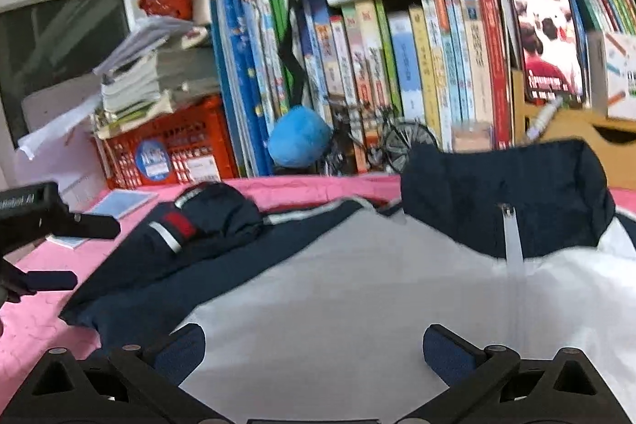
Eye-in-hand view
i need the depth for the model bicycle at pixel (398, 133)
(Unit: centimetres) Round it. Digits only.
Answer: 39
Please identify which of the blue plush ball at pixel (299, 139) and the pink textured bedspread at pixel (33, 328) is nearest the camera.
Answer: pink textured bedspread
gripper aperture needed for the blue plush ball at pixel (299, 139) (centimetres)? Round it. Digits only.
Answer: 8
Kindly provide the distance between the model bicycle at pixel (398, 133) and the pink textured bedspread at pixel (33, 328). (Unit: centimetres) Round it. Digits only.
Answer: 46
